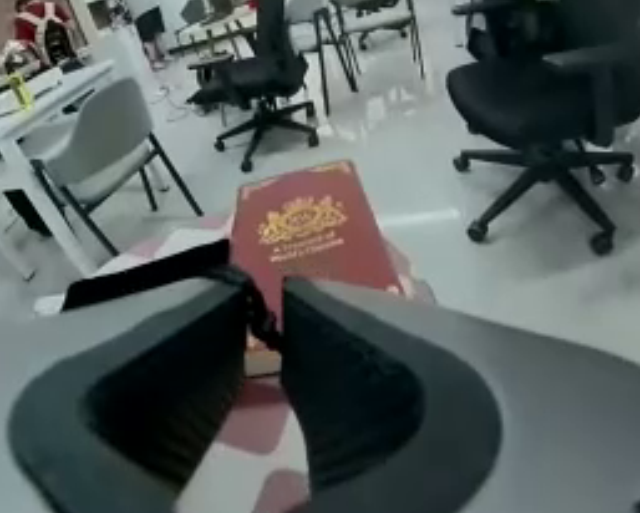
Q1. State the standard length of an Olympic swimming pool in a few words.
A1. 50 metres

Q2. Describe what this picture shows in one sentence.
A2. A gripper with grey and black fingers is in front of a dark red book with gold decoration, in a bright room with office chairs and white tables.

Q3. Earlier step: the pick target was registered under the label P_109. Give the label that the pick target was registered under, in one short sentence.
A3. The pick target was registered under the label P_109.

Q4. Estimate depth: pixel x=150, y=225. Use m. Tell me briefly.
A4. Pixel x=150, y=225 sits 1.75 m from the camera.

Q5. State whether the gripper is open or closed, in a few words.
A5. Partly open, with a narrow gap.

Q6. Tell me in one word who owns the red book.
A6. Unknown

